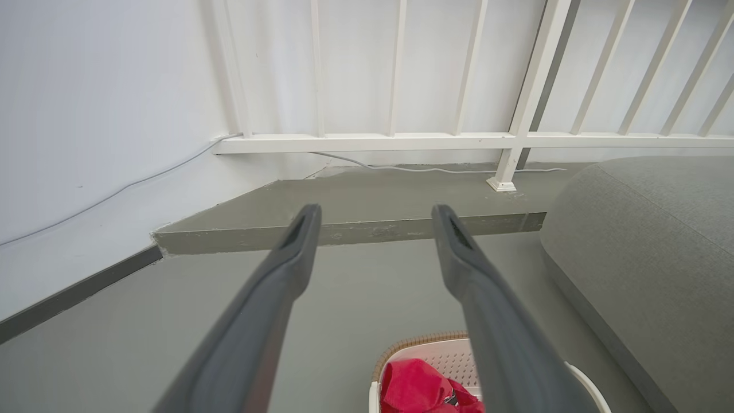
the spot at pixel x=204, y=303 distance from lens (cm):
59.9
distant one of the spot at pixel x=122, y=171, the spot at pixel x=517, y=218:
spot at pixel x=517, y=218
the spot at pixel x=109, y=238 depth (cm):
59.5
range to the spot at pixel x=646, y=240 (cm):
41.6
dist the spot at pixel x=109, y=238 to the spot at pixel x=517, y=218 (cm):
102.0
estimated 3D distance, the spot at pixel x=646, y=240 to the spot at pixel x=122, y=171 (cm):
96.1
